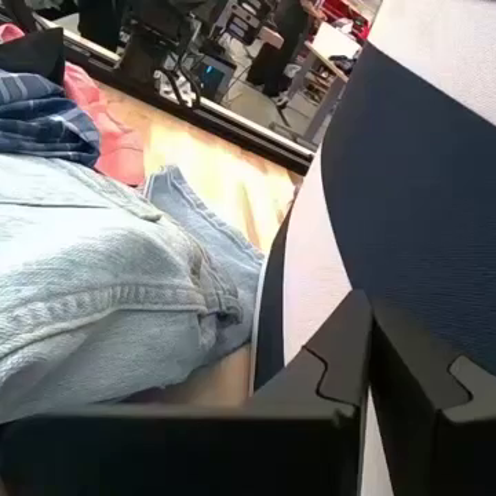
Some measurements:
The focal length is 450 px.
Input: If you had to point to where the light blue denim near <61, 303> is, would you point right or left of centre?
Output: left
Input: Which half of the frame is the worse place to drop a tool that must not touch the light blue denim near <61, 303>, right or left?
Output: left
